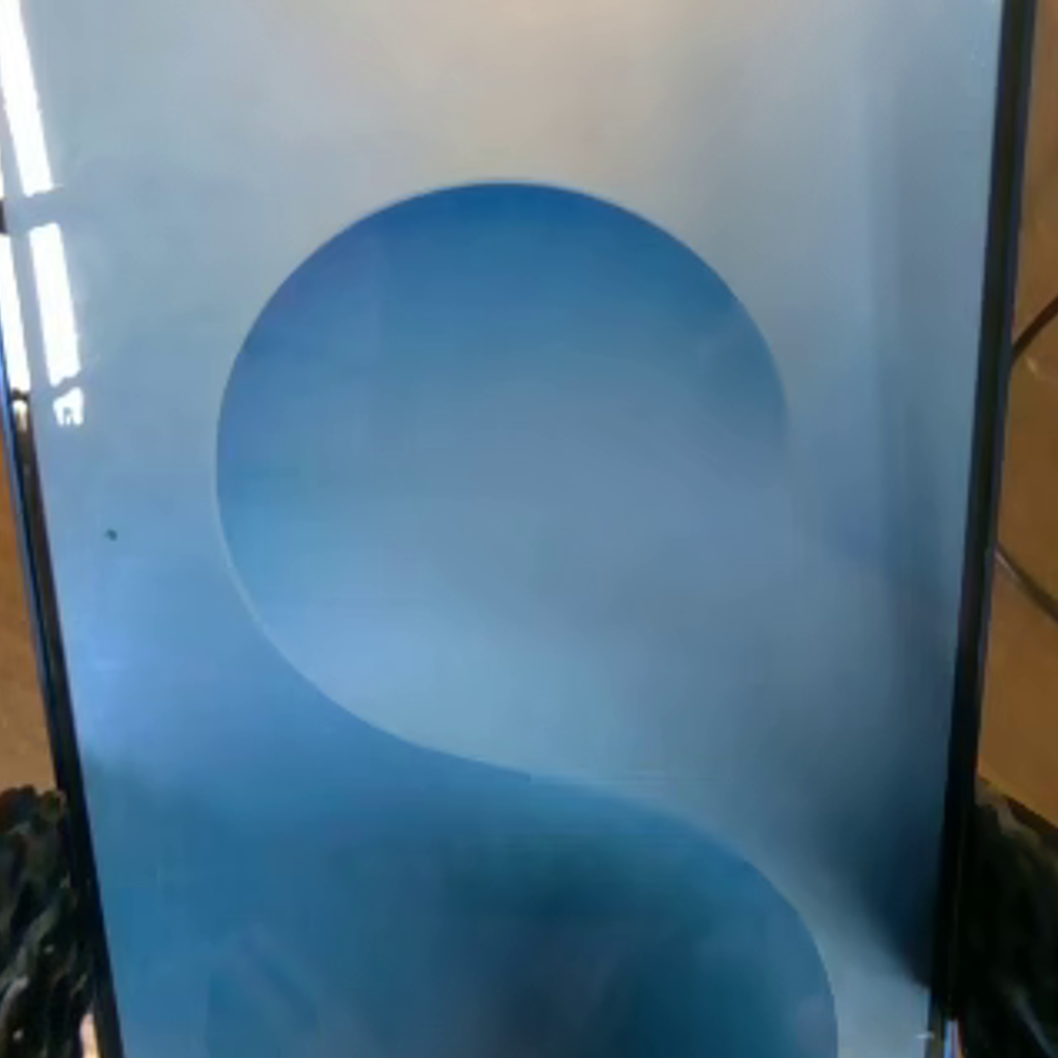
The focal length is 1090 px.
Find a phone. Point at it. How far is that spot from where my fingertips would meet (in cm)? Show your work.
Where the fingertips would meet: at (521, 859), depth ≈ 9.5 cm
Phone: at (498, 171), depth ≈ 8.0 cm
Forward = object depth - fingertip depth = 8.0 - 9.5 = -1.5 cm
Right of the fingertips ≈ -0.1 cm
Down from the fingertips ≈ -5.6 cm
Distance = sqrt(forward^2 + right^2 + down^2) = sqrt((-1.5)^2 + (-0.1)^2 + (-5.6)^2) = 5.8 cm
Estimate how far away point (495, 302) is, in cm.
8.3
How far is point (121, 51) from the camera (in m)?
0.08
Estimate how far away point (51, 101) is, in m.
0.08
